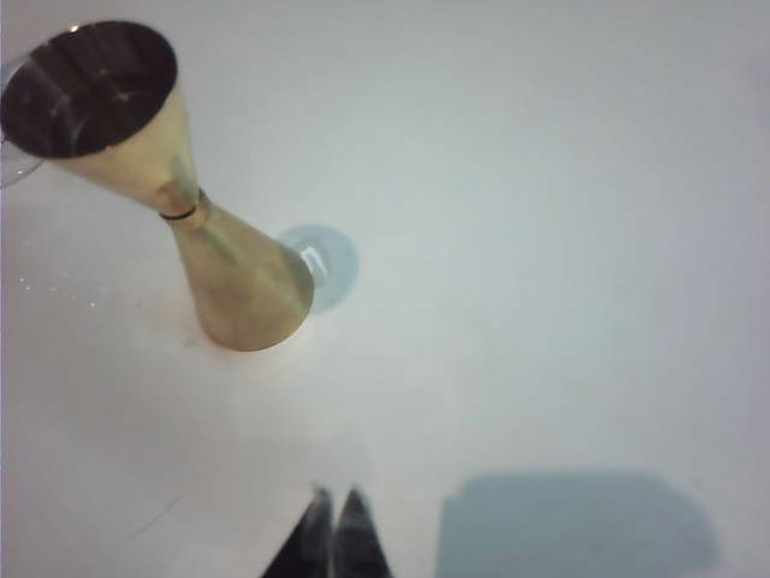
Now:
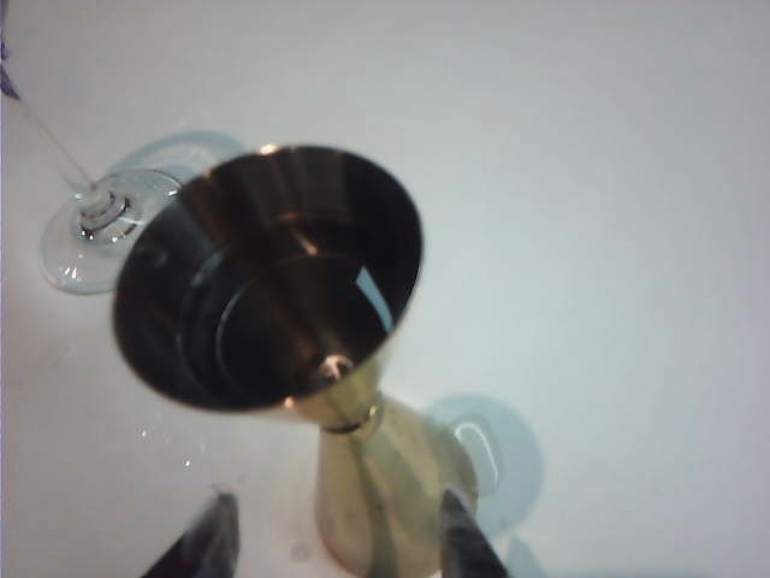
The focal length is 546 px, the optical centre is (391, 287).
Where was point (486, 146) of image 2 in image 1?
[315, 35]
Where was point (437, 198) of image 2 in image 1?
[277, 81]
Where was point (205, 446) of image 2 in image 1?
[106, 287]
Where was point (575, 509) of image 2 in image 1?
[379, 286]
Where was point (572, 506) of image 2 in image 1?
[376, 284]
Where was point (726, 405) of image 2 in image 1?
[480, 208]
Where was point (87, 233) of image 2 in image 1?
out of view
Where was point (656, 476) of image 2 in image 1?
[432, 258]
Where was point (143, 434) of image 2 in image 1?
[55, 288]
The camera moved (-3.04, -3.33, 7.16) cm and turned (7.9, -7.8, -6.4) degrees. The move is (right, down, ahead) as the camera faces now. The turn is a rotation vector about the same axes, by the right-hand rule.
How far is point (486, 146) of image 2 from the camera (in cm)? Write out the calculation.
Match in image 1: (315, 35)
Lens distortion: small
Without the rotation = (315, 35) rotated by (-7.9, 7.8, 6.4) degrees = (415, 120)
Parallax in x = 415 − 486 = -71 px
Pixels from centre = 415 − 391 = 24 px
Depth = (focal length × move right − pixels from centre × move ahead) ÷ parallax = (546 × (-3.04) − 24 × 7.16) ÷ (-71) = (-1659.84 − 171.84) ÷ (-71) = -1831.68 ÷ (-71) = 25.8 cm
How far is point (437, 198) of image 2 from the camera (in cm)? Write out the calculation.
Match in image 1: (277, 81)
Lens distortion: small
Without the rotation = (277, 81) rotated by (-7.9, 7.8, 6.4) degrees = (374, 159)
Parallax in x = 374 − 437 = -63 px
Pixels from centre = 374 − 391 = -17 px
Depth = (focal length × move right − pixels from centre × move ahead) ÷ parallax = (546 × (-3.04) − (-17) × 7.16) ÷ (-63) = (-1659.84 − (-121.72)) ÷ (-63) = -1538.12 ÷ (-63) = 24.4 cm
